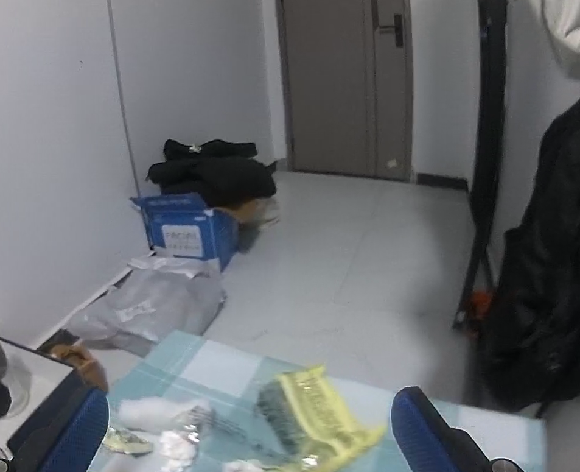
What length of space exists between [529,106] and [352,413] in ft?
3.078

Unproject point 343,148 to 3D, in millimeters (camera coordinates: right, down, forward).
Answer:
(365, -589, 2483)

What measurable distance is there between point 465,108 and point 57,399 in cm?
242.7

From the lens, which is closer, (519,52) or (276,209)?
(519,52)

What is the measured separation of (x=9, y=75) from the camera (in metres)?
0.733

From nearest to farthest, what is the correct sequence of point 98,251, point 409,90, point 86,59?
1. point 86,59
2. point 98,251
3. point 409,90

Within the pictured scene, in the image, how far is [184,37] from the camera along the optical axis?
57.96 inches

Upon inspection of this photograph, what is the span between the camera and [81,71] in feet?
3.199

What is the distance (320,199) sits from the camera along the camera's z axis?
82.96 inches

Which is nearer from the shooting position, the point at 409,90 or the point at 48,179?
the point at 48,179

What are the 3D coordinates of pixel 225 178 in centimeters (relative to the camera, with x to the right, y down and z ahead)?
(-21.5, -19.6, 125.5)

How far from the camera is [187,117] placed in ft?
5.198

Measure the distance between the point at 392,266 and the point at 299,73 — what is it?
1.560 meters

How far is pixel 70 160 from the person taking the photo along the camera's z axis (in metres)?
0.997

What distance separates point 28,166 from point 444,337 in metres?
1.300

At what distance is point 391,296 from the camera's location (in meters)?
1.243

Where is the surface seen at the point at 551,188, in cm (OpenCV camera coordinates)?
(30.8, -6.5, 36.2)

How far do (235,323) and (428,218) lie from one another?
118.3 cm

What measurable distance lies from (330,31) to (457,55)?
2.662ft

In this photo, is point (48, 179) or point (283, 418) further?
point (48, 179)

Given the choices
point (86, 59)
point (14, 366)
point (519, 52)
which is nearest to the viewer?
point (14, 366)

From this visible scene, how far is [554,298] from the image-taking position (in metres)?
0.372

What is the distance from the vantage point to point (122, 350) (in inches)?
39.19
